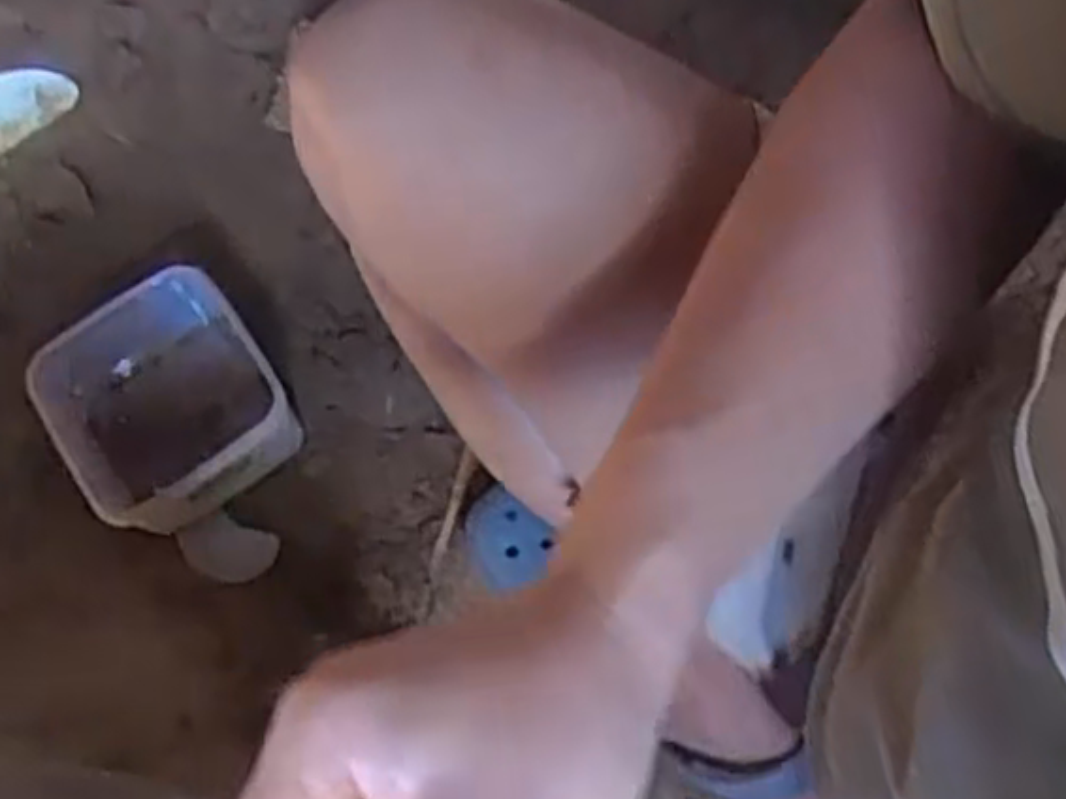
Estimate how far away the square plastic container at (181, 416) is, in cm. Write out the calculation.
Edges: (100, 306), (221, 508)
Real size ≈ 15.4 cm
Apparent size = √((221 − 100)² + (508 − 306)²) = 235 px
Focal length ≈ 1240 px
Distance = focal length × real size / apparent size = 1240 × 15.4 / 235 = 81.3 cm
